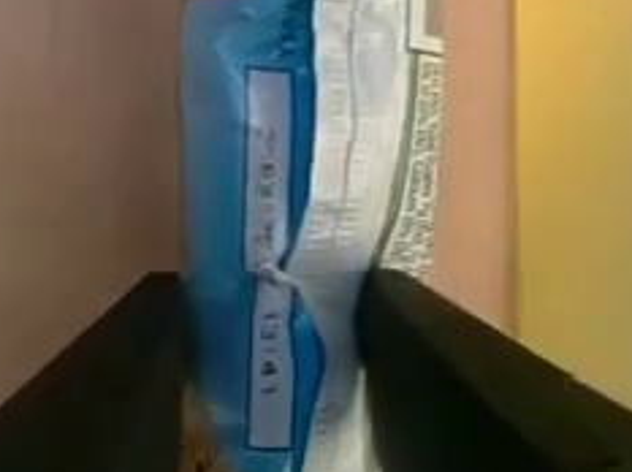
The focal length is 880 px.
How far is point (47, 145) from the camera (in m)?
0.110
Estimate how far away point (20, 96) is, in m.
0.110
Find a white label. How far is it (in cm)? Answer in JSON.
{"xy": [272, 345], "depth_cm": 9.1}
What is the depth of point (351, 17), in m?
0.093
